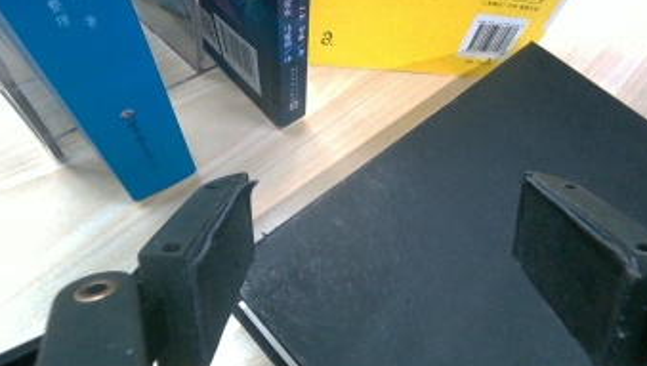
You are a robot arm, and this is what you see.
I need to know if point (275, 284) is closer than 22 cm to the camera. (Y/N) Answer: Y
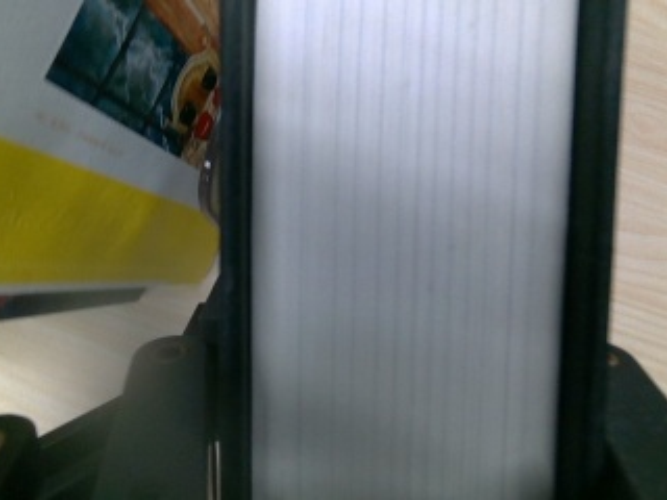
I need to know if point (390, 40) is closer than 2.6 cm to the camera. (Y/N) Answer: N
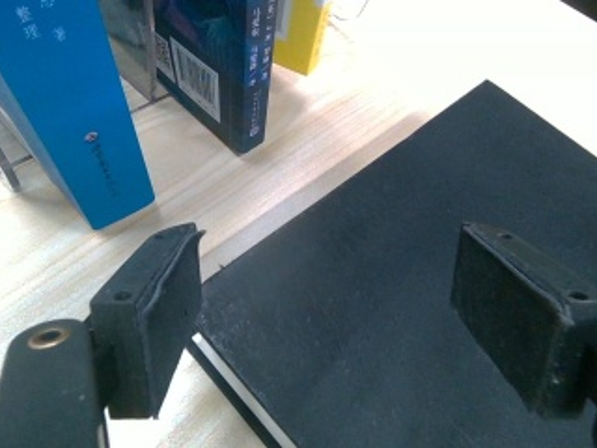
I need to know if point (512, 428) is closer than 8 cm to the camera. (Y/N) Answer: N
